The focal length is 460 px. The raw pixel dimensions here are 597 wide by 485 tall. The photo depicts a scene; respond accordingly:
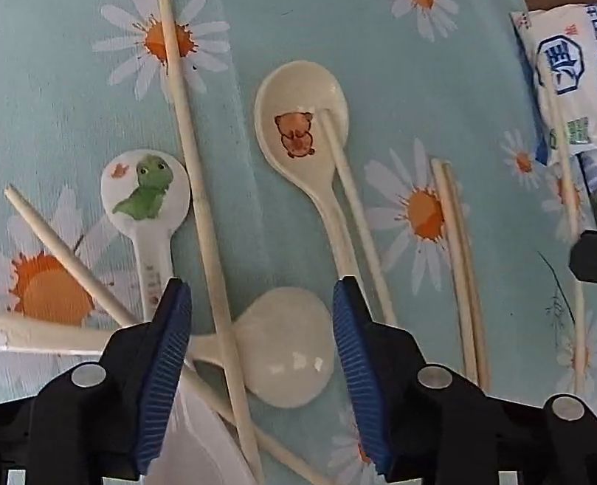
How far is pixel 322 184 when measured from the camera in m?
0.173

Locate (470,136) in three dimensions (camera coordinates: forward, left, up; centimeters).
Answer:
(22.7, -9.3, 5.4)

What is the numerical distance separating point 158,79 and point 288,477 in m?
0.159

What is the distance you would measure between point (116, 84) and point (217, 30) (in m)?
0.050

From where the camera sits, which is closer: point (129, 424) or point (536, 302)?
point (129, 424)

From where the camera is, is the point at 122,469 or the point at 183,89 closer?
the point at 122,469

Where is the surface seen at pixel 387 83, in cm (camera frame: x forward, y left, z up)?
(20.7, -4.4, 7.5)

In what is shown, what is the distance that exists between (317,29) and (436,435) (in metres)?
0.179

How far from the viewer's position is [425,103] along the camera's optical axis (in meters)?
0.216

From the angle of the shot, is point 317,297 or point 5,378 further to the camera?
point 317,297

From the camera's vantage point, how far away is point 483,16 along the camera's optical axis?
0.258 metres

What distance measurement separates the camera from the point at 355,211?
0.178 metres

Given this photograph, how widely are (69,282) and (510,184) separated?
0.223 m

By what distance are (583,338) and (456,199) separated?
0.475 ft

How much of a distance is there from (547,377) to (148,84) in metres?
0.257

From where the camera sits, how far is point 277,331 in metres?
0.150

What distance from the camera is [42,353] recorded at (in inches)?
5.02

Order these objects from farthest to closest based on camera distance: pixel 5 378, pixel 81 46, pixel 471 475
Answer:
pixel 81 46 > pixel 5 378 > pixel 471 475

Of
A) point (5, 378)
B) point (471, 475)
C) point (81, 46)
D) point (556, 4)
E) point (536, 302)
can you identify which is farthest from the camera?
point (556, 4)

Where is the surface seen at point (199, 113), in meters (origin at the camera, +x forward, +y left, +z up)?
(0.163, 0.037, 0.048)

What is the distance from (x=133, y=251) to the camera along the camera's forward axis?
0.146m

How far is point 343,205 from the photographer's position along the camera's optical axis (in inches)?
7.26

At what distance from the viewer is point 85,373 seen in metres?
0.077
